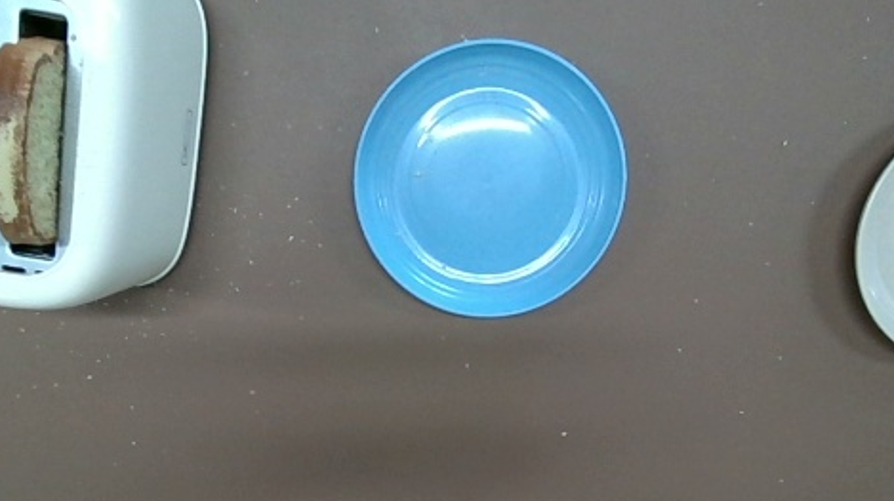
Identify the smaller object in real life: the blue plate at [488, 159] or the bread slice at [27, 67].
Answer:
the bread slice
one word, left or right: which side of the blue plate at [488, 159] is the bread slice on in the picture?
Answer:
left
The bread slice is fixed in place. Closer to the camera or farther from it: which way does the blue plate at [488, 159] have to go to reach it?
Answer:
closer
